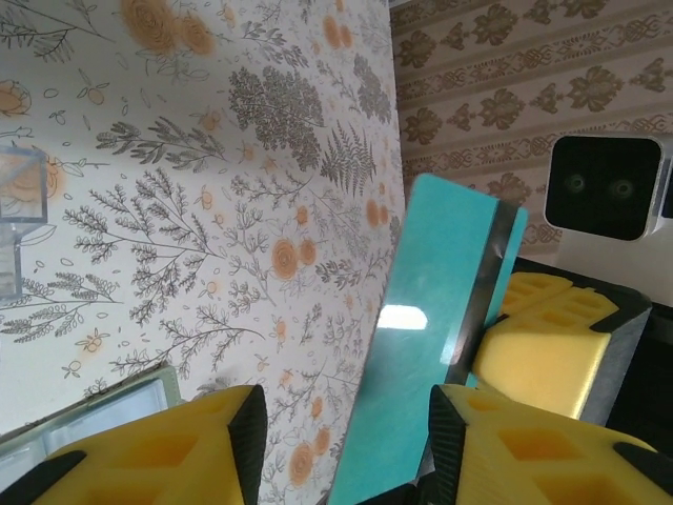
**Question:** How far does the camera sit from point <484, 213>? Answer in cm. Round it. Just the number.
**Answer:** 11

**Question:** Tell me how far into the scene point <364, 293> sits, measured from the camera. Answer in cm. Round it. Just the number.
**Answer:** 54

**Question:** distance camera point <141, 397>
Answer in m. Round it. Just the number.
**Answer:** 0.25

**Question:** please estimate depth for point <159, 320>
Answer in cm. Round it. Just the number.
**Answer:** 27

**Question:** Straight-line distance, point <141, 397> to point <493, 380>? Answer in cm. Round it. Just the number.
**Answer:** 22

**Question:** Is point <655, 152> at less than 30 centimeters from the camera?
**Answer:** Yes

